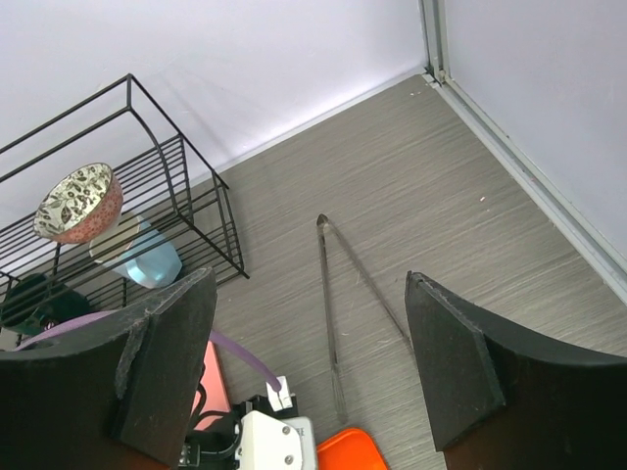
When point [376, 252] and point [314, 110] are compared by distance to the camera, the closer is point [376, 252].
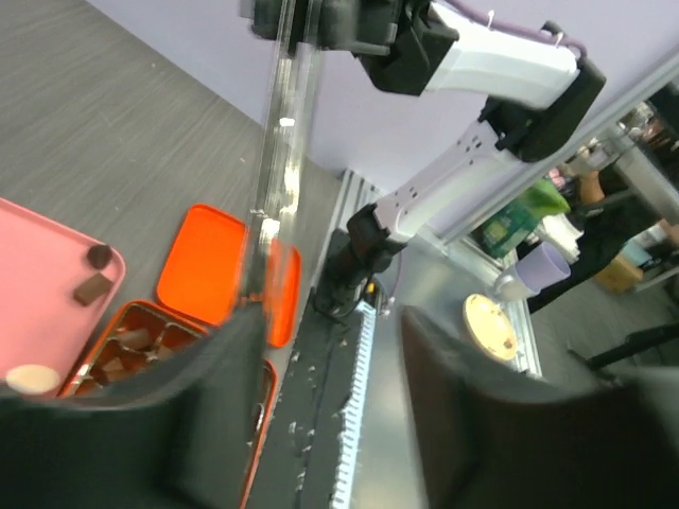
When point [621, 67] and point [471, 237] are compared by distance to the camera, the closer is point [621, 67].
